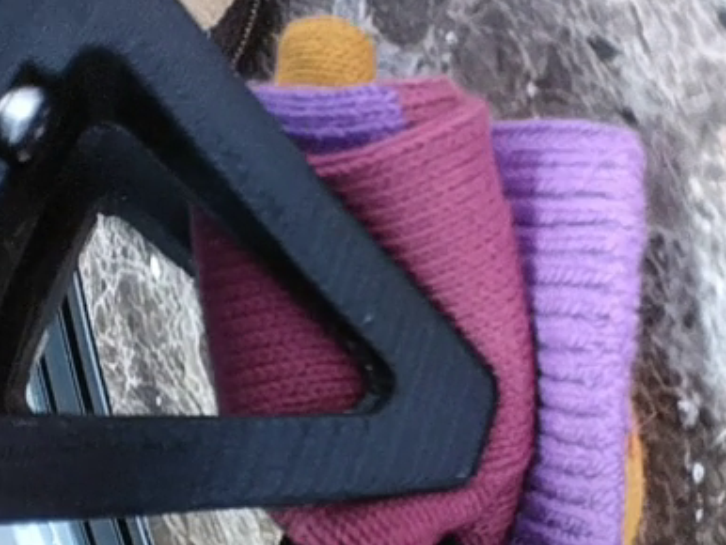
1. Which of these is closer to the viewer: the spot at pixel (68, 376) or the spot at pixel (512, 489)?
the spot at pixel (512, 489)
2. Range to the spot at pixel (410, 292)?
about 7.1 centimeters
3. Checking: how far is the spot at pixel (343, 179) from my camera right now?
about 7.1 centimeters
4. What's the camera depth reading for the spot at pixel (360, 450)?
about 6.7 centimeters
